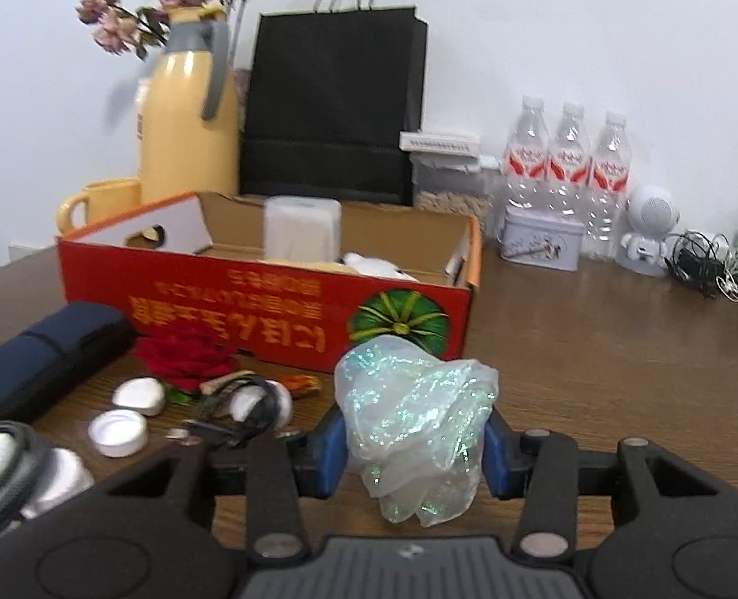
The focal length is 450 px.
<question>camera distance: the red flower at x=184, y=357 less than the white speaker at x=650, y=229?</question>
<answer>yes</answer>
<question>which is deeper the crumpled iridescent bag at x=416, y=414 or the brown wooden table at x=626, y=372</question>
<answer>the brown wooden table</answer>
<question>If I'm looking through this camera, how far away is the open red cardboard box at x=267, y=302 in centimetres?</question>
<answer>around 27.4cm</answer>
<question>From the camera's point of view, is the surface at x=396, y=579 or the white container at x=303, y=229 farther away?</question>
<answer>the white container at x=303, y=229</answer>
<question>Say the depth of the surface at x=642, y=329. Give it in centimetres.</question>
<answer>around 38.3cm</answer>
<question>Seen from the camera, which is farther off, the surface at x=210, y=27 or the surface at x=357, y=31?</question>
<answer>the surface at x=357, y=31</answer>
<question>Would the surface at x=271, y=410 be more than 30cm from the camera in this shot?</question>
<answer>no</answer>
